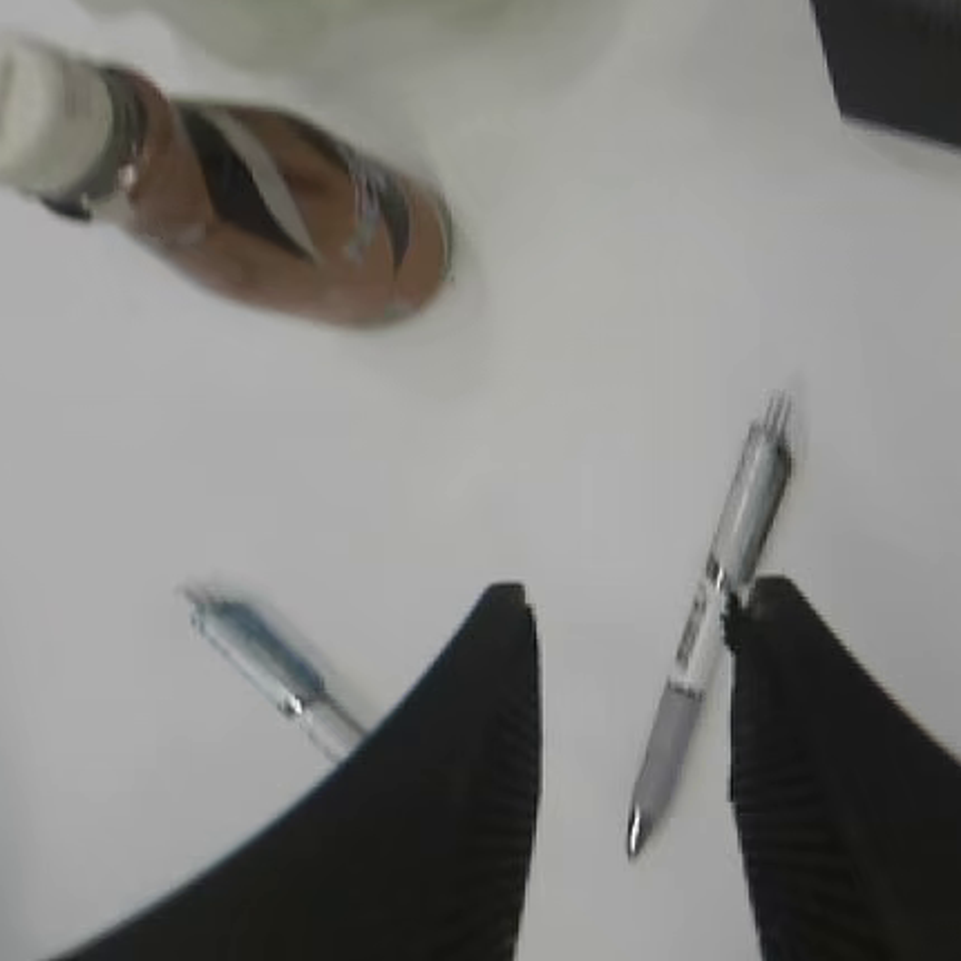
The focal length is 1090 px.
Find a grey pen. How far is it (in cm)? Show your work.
Location: (765, 468)
Opposite edges: (633, 857), (788, 400)
Size in pixels = √((788 - 633)² + (857 - 400)²) = 483 px
True size ≈ 14.5 cm
Depth = focal length · true size / size in pixels = 1090 · 14.5 / 483 = 32.7 cm
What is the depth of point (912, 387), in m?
0.326
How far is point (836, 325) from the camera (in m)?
0.333
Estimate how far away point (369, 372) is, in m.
0.372
